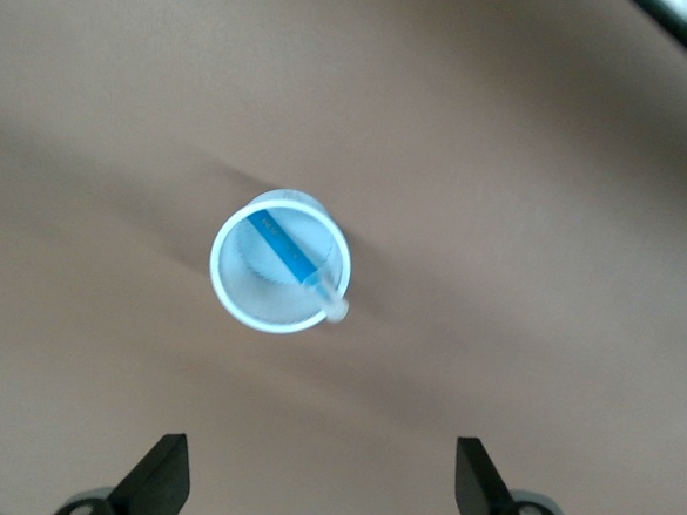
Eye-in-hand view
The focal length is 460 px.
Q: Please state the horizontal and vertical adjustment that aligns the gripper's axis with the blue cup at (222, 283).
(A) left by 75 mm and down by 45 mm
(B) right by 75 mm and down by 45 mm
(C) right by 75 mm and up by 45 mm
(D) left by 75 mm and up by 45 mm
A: (D)
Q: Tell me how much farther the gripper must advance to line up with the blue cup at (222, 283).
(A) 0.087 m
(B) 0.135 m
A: (B)
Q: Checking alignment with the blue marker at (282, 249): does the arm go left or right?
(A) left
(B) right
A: (A)
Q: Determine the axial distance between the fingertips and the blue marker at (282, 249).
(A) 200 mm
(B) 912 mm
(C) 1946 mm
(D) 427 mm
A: (A)
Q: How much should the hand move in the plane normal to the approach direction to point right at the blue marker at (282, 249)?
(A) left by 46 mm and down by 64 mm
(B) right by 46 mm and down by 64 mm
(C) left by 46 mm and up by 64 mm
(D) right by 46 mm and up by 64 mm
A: (C)
